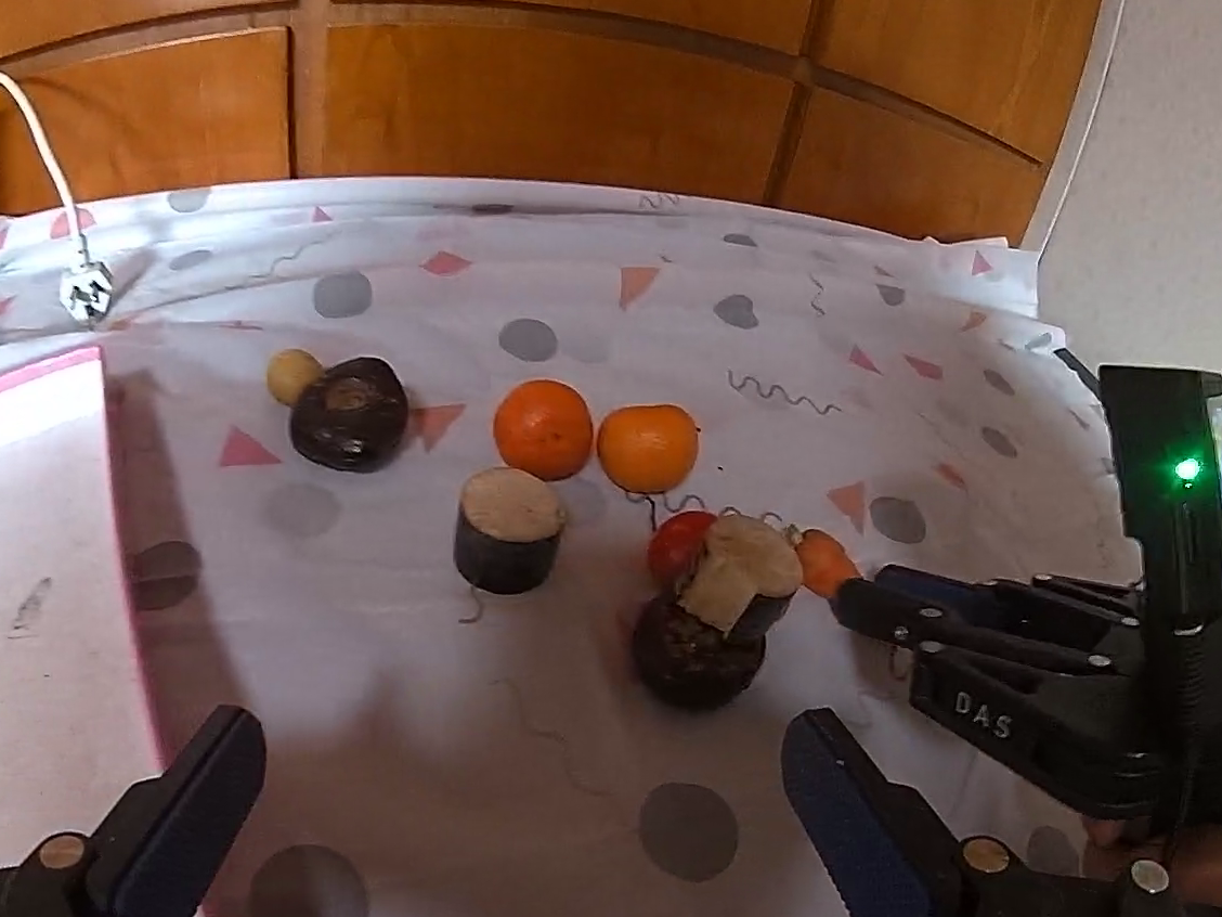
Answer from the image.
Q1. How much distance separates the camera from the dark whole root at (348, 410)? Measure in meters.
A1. approximately 0.248 m

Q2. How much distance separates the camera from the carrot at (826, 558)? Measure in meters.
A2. approximately 0.239 m

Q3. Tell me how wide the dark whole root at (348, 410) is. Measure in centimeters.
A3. approximately 4.7 cm

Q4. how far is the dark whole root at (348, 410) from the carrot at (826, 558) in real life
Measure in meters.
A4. approximately 0.193 m

